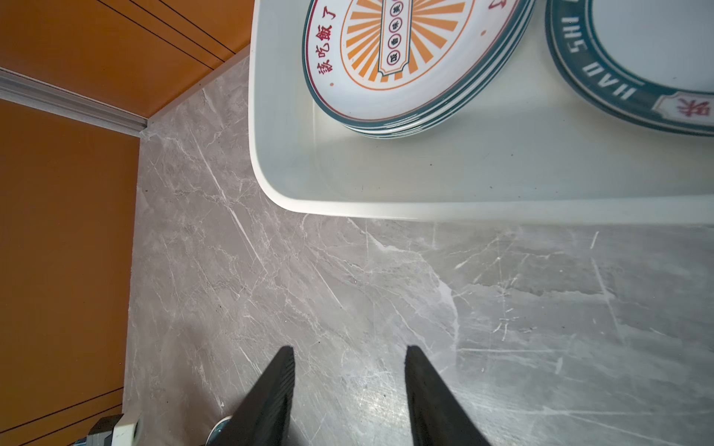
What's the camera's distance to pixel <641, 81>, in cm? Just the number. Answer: 14.8
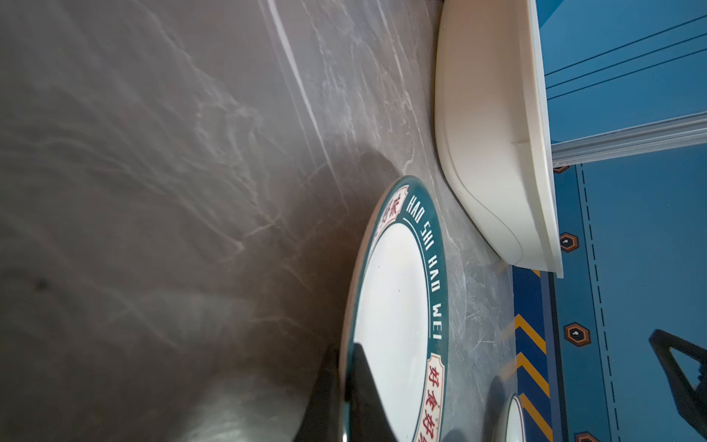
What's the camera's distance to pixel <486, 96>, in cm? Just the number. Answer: 21.2
